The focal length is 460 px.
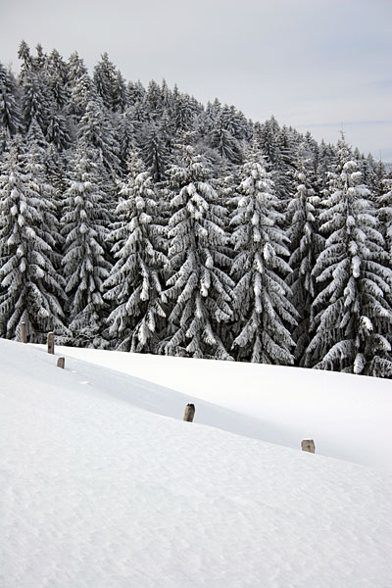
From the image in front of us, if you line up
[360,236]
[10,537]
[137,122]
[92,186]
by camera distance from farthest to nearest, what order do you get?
[137,122], [92,186], [360,236], [10,537]

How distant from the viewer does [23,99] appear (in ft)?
217

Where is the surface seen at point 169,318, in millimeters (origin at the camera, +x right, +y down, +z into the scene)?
(-1438, 1281, 24297)

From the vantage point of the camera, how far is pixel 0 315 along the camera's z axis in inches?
984

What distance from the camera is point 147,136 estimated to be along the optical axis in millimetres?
59625

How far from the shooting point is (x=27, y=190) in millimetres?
25781

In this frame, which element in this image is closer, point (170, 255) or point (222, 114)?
point (170, 255)

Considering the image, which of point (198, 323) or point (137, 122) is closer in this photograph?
point (198, 323)

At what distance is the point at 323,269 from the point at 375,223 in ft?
14.0

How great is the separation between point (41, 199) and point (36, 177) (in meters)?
1.91

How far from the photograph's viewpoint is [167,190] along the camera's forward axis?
2742 cm

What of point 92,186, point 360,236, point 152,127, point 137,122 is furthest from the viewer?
point 137,122

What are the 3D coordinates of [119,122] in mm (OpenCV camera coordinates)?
(-11780, -26336, 69750)

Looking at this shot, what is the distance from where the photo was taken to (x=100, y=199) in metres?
30.4

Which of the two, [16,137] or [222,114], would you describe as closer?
[16,137]

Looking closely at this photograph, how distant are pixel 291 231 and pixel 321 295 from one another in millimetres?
4982

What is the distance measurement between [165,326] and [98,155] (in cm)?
2918

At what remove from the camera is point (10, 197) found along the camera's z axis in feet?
81.5

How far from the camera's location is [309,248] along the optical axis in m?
26.8

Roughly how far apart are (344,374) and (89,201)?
1825cm

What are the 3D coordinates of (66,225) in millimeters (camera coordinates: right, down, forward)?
(-7888, -4138, 27672)

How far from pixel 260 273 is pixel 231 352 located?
5.19 meters

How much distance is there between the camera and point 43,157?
159ft
